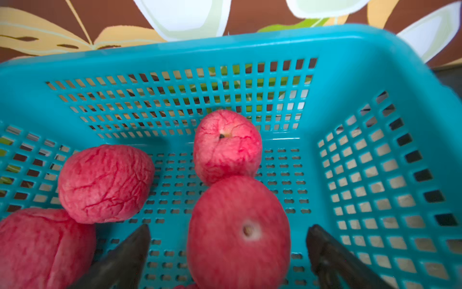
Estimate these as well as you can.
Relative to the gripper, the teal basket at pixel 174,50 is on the left.
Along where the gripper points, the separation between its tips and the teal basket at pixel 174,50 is 8.6 centimetres.
